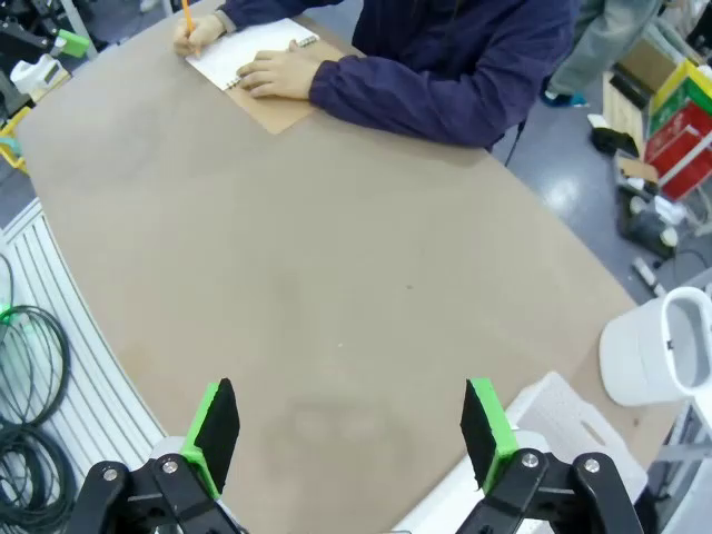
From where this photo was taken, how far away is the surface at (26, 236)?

638 millimetres

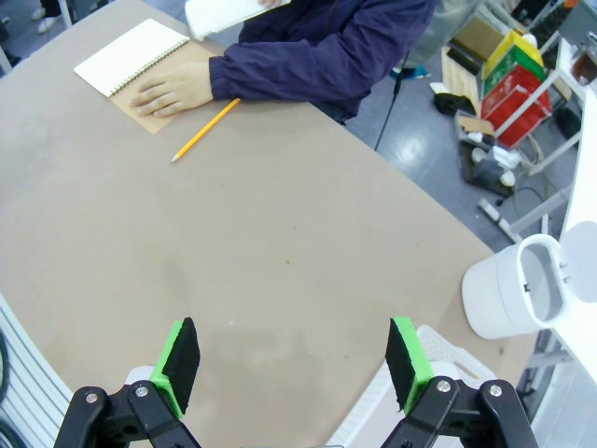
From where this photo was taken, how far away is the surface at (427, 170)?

1699 millimetres

